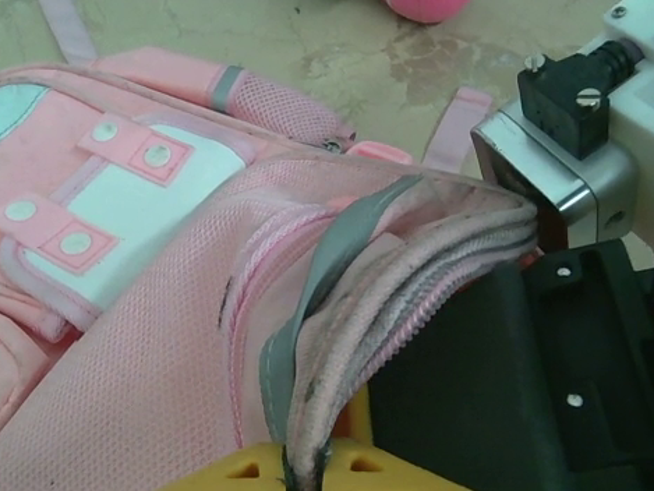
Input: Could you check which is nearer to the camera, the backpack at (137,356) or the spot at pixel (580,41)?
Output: the backpack at (137,356)
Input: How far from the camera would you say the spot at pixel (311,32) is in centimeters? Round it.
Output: 44cm
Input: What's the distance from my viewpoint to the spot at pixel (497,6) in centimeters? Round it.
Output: 47cm
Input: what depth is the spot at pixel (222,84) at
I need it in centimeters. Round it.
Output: 34cm
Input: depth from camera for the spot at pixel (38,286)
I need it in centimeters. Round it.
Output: 21cm
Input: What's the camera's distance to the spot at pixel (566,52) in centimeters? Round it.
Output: 44cm
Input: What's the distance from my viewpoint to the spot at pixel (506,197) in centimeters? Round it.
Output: 14cm
